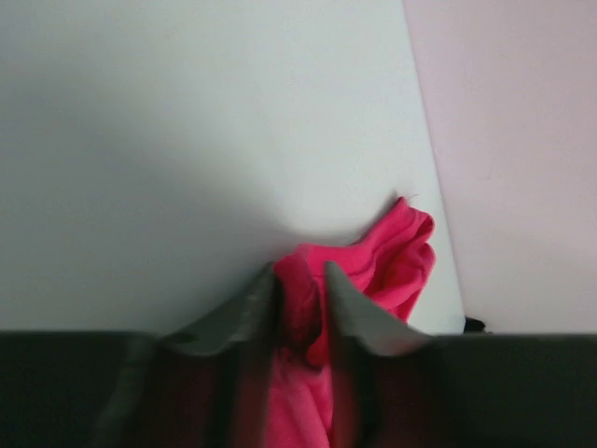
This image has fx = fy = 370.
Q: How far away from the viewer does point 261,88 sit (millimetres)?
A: 132
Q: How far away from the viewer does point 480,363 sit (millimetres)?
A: 33
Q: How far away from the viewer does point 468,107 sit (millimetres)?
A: 299
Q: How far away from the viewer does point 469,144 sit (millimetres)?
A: 333
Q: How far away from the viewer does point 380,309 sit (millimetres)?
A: 94
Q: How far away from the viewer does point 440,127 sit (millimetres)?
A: 330
